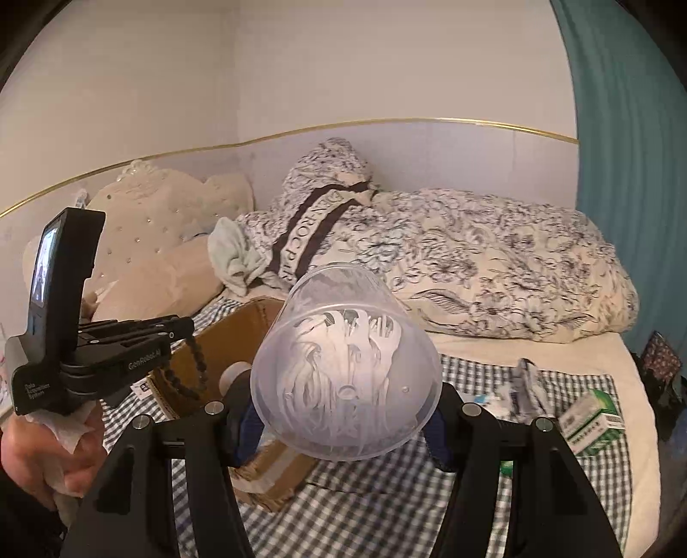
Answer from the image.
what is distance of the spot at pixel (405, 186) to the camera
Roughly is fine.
49 inches.

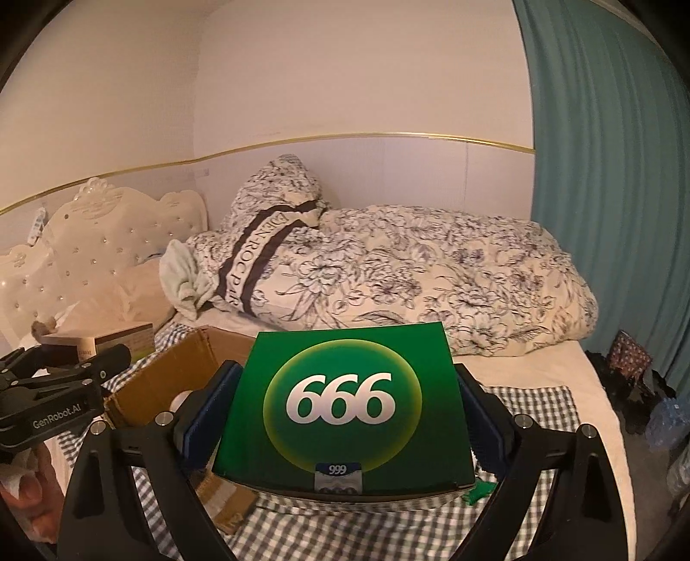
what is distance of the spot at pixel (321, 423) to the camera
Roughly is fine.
3 inches.

